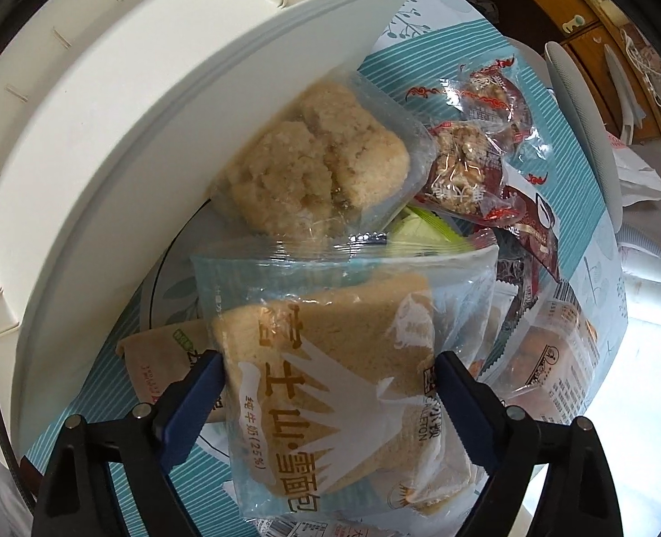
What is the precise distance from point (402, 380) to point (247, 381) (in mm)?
51

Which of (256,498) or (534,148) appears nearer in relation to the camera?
(256,498)

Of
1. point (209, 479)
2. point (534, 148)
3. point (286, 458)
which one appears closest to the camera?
point (286, 458)

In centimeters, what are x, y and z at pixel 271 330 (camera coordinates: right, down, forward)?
(-1.8, 1.9, 8.1)

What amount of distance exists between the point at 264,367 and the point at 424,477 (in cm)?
7.7

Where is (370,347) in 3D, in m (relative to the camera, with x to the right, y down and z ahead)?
(0.013, 0.025, 0.084)

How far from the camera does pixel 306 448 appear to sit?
0.078 metres

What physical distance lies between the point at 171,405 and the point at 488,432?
0.088 metres

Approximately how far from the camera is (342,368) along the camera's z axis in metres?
0.083

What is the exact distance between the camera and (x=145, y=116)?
48mm

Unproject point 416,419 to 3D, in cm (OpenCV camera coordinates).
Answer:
(3.1, 5.3, 8.4)

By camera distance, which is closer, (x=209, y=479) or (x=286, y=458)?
(x=286, y=458)

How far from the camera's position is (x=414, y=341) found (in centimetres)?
8.6

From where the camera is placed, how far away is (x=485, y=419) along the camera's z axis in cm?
5.8

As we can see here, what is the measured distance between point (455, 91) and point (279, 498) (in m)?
0.203

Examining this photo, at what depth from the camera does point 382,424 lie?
0.269ft

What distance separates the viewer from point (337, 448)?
0.259 feet

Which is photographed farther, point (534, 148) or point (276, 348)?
point (534, 148)

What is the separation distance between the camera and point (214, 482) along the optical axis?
0.335 feet

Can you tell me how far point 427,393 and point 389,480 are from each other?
0.123ft

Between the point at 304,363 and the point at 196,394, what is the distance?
0.116 feet

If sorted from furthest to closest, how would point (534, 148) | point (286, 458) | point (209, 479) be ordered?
point (534, 148)
point (209, 479)
point (286, 458)

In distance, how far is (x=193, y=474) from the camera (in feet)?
0.328
